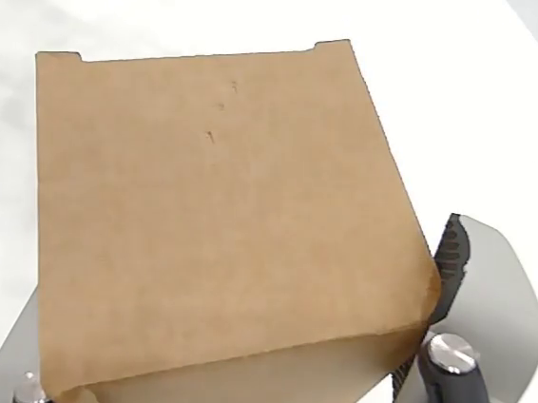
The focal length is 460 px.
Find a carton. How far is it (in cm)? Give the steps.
Location: (211, 195)
Edge pixels: (38, 255), (425, 240)
Span in the image = √((425 − 38)² + (255 − 240)²) = 387 px
True span ≈ 7.8 cm
Depth = focal length × true span / span in the image = 460 × 7.8 / 387 = 9.3 cm
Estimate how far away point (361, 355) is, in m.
0.10
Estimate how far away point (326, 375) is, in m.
0.11
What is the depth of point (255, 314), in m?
0.09
